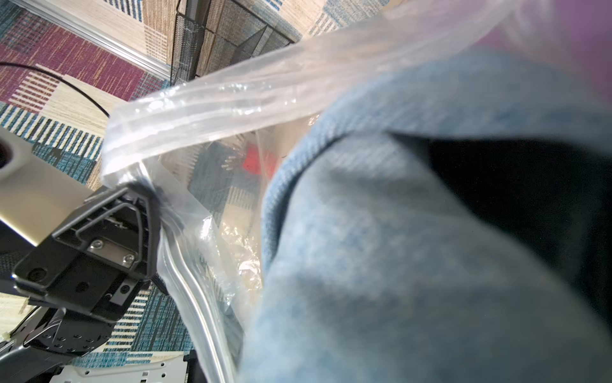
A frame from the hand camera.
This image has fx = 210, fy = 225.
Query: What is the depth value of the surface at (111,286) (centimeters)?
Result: 16.3
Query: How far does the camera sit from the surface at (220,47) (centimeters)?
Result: 68.4
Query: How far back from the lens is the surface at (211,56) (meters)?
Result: 0.725
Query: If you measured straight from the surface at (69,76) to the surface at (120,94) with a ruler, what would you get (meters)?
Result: 0.127
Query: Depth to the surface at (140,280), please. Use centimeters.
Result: 17.2
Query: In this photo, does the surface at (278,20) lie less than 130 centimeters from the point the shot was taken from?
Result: Yep.
